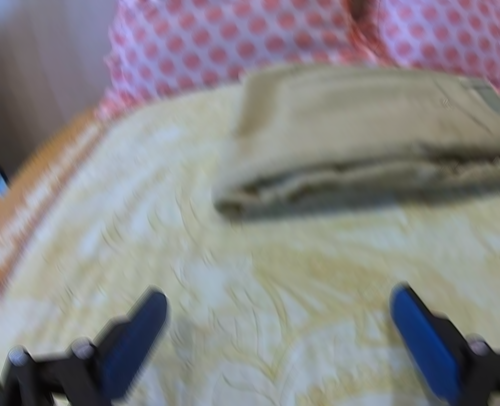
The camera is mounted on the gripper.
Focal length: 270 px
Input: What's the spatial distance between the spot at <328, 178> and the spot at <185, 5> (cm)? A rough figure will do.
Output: 39 cm
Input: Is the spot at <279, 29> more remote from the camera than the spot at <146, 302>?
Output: yep
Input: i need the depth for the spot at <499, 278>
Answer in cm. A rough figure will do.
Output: 10 cm
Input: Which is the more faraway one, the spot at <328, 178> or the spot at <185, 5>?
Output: the spot at <185, 5>
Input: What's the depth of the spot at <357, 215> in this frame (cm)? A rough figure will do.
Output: 15 cm
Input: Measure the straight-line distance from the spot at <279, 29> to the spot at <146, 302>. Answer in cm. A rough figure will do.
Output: 40 cm
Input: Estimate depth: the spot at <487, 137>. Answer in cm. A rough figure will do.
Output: 14 cm
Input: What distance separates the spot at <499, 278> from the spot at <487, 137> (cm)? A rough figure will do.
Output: 11 cm
